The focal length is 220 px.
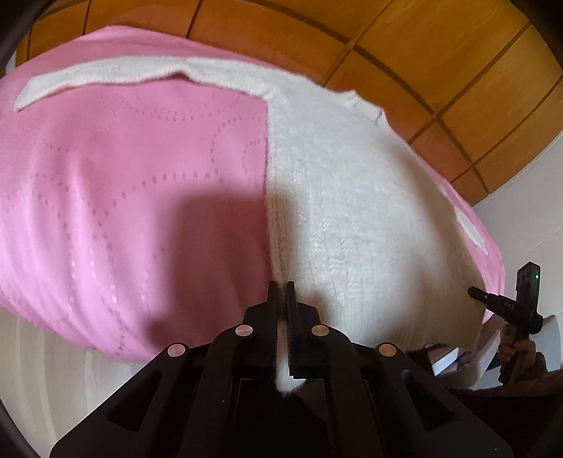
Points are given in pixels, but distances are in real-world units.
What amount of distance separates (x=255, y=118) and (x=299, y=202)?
0.123 m

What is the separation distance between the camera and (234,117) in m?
0.211

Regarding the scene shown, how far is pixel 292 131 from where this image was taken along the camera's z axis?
0.766 ft

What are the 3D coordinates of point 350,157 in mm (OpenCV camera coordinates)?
(91, -103, 269)

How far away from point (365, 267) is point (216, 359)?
161 millimetres

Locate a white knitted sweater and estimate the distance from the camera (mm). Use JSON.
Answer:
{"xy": [352, 197], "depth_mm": 230}

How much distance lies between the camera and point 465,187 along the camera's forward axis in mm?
791

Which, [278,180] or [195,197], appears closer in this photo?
[195,197]

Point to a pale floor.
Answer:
(52, 370)

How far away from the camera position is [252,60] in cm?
37.7

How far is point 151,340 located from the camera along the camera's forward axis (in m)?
0.093

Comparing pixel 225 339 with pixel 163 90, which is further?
pixel 163 90

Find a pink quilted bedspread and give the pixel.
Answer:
[123,197]

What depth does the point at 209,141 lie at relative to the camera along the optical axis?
0.591 ft

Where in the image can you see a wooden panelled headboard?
(440, 70)

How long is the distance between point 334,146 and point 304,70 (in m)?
0.367

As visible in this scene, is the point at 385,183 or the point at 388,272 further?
the point at 385,183

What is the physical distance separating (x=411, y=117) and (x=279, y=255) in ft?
2.292

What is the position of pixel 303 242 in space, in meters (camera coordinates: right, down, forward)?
(0.016, 0.006, 0.164)

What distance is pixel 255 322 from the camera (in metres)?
0.085

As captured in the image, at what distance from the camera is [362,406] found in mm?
43
